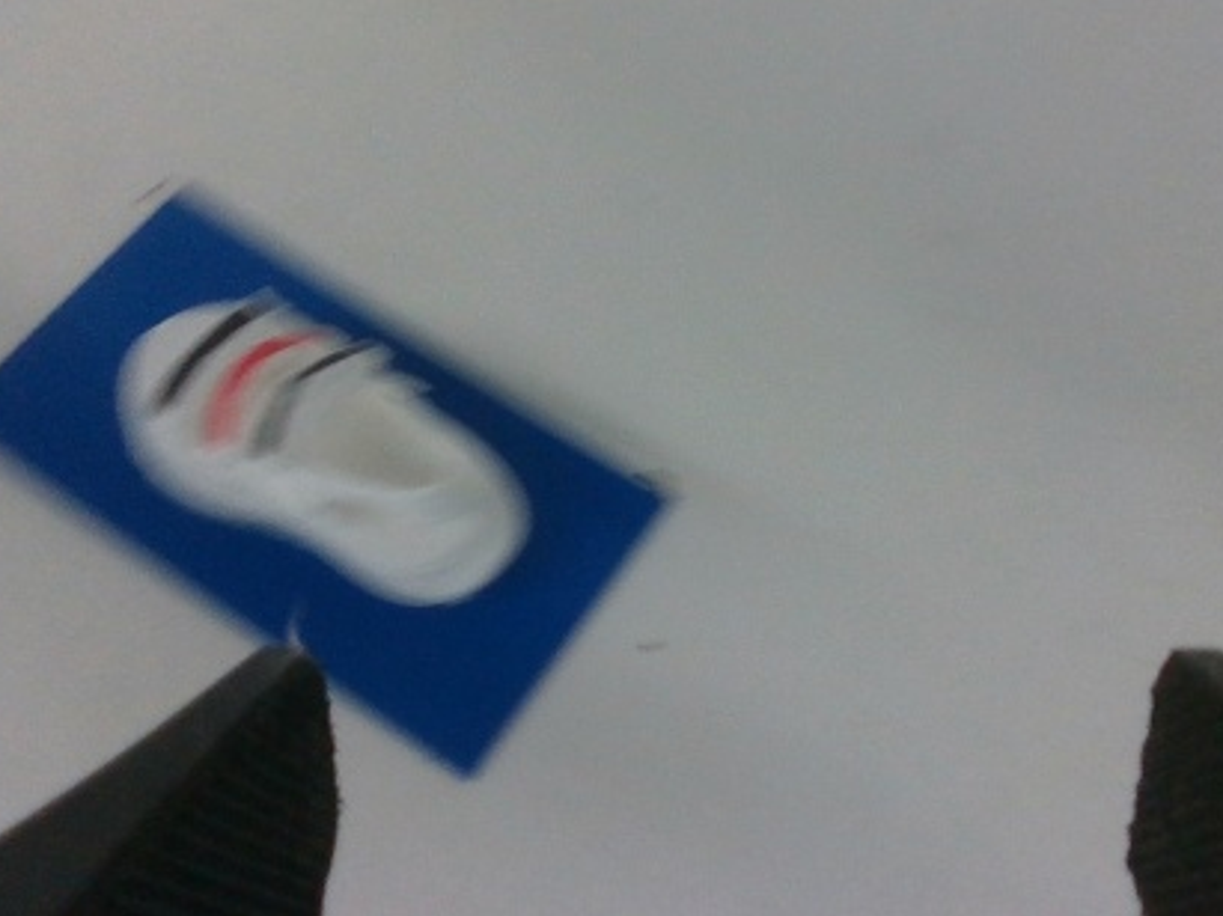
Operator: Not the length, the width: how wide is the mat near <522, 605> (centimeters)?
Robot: 9.7
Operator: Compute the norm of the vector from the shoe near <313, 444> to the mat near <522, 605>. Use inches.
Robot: 3.0
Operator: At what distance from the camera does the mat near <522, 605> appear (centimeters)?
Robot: 38.3
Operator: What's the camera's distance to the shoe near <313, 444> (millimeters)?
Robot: 357
